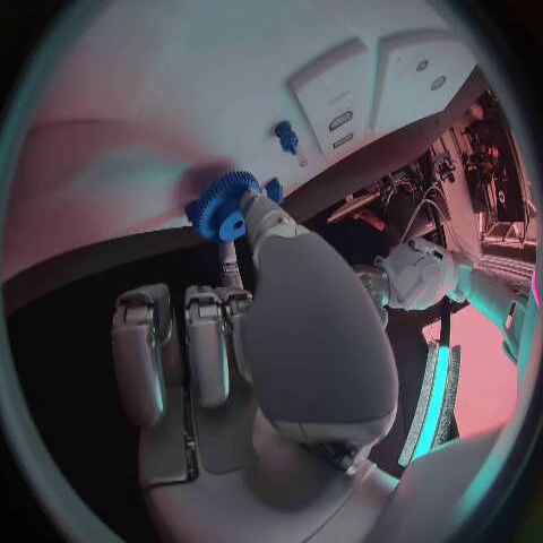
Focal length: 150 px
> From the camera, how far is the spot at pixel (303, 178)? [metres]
0.21 m
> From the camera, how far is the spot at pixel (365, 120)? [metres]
0.11 m
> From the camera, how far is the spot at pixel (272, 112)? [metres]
0.08 m
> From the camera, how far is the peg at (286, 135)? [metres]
0.10 m
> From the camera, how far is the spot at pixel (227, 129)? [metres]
0.08 m
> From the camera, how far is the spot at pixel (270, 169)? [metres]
0.15 m
